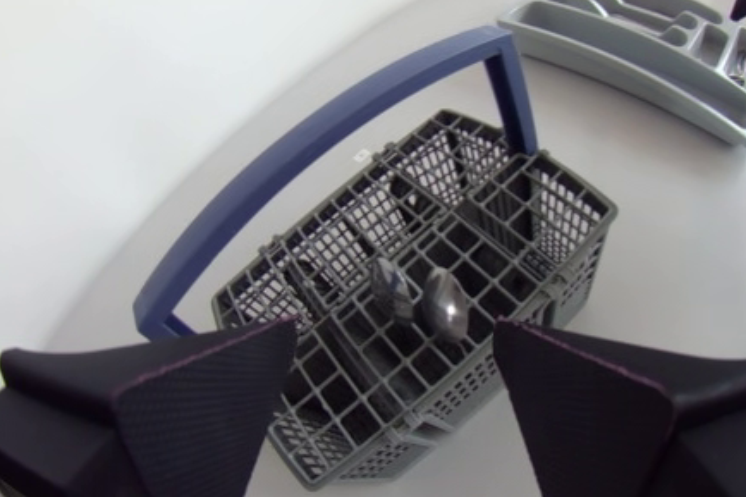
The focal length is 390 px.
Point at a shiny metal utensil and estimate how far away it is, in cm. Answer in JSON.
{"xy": [389, 282], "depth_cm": 18.9}
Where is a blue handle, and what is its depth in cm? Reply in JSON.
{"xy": [476, 45], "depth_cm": 15.9}
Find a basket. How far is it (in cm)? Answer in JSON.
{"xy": [466, 205], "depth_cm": 22.0}
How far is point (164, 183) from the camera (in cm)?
56.3
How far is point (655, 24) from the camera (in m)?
0.429
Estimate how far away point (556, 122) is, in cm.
39.5
